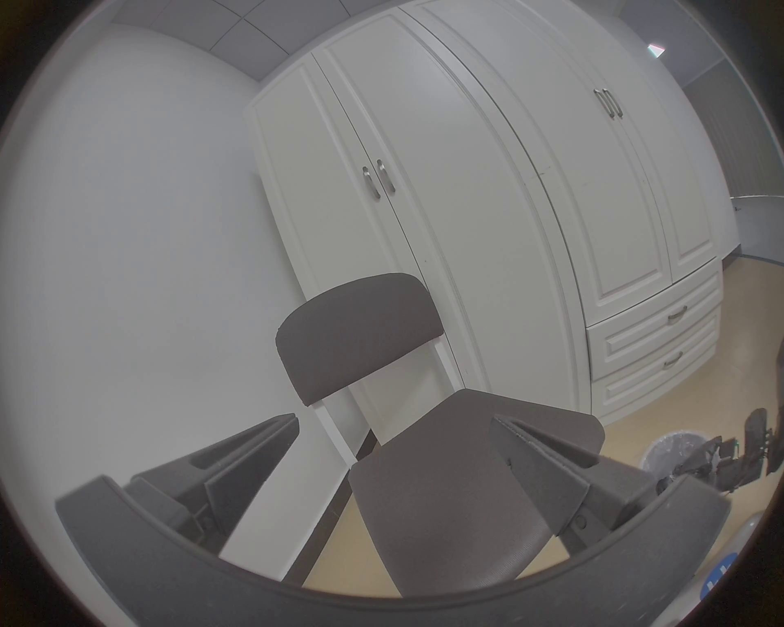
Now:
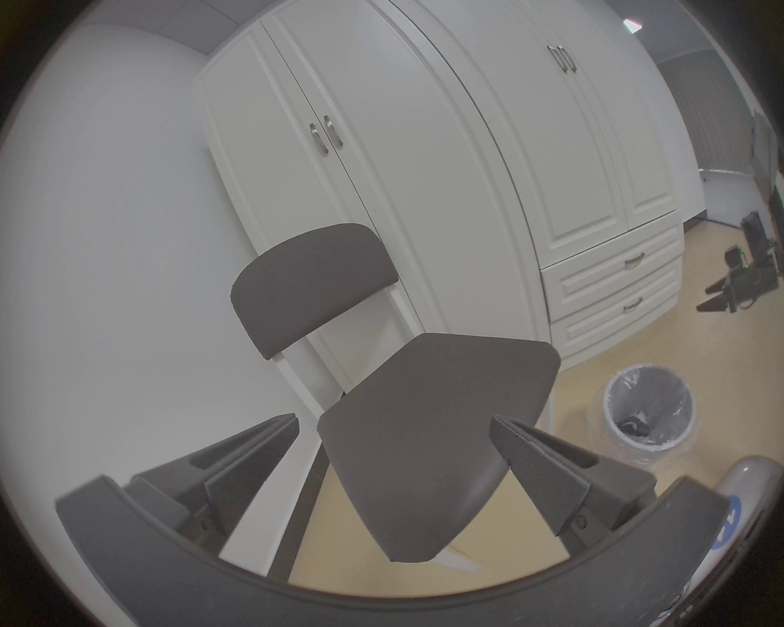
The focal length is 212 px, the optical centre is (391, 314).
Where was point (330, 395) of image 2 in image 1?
[357, 432]
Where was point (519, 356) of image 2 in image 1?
[564, 430]
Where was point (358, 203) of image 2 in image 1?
[407, 251]
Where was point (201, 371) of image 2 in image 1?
[234, 398]
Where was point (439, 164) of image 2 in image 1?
[491, 217]
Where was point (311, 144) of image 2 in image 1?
[363, 187]
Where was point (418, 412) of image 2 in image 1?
[457, 480]
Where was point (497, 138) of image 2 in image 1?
[549, 191]
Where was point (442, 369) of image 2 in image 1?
[483, 435]
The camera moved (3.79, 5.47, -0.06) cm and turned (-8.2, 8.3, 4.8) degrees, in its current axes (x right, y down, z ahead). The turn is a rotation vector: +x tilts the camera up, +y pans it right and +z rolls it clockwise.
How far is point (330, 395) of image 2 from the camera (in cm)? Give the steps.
Same point in image 1: (357, 432)
Lens distortion: too large to triangulate
Depth by eye ~ 103.8 cm
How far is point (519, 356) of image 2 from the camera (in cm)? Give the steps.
Same point in image 1: (564, 430)
Lens distortion: too large to triangulate
Depth by eye ~ 32.3 cm
